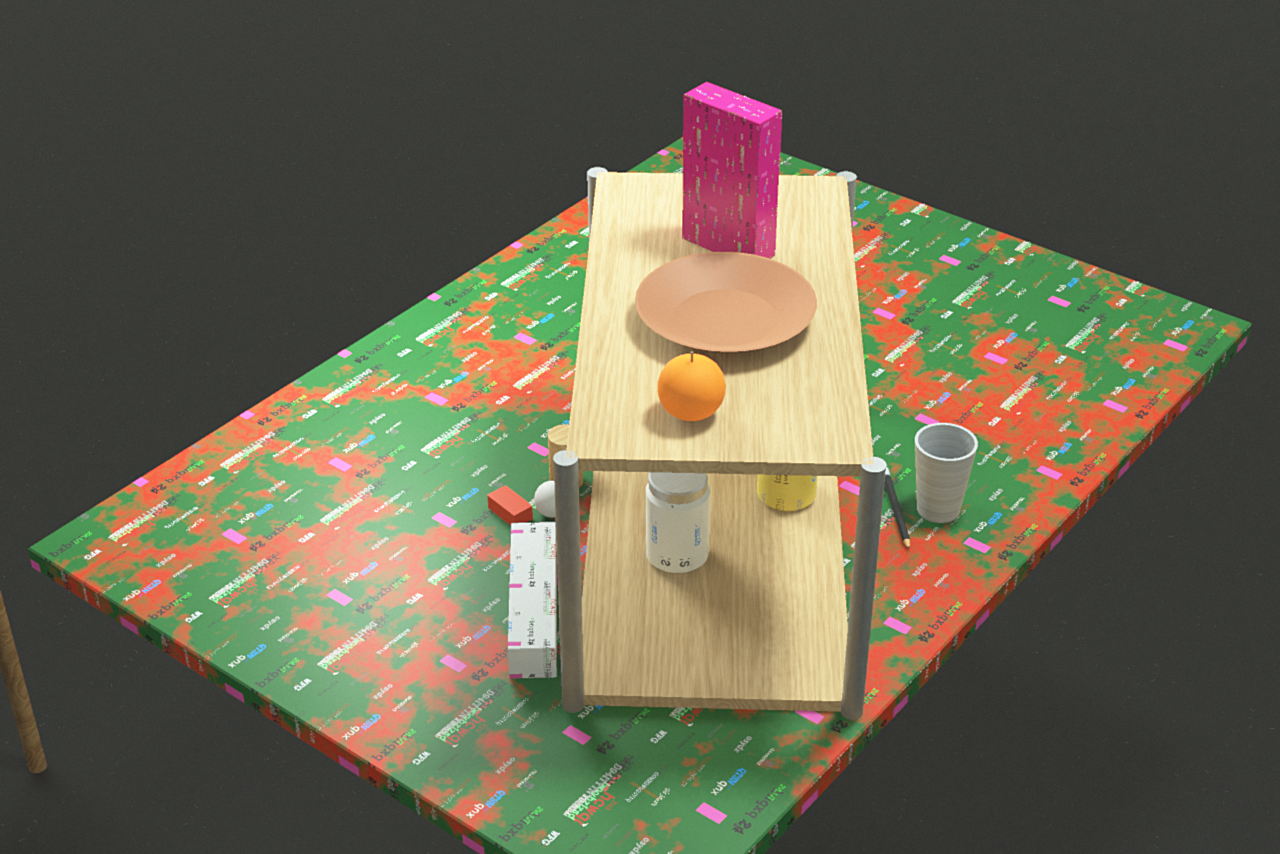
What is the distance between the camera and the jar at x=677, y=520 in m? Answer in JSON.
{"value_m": 1.98}
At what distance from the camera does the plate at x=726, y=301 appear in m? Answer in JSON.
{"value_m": 1.91}
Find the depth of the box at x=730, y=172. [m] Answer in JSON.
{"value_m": 1.92}
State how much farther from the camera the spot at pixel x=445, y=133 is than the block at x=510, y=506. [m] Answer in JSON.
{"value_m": 2.63}
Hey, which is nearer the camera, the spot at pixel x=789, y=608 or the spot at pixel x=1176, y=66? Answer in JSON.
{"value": "spot at pixel x=789, y=608"}
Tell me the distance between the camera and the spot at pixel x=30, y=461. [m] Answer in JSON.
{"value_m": 3.70}
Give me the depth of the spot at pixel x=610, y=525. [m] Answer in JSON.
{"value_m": 2.09}
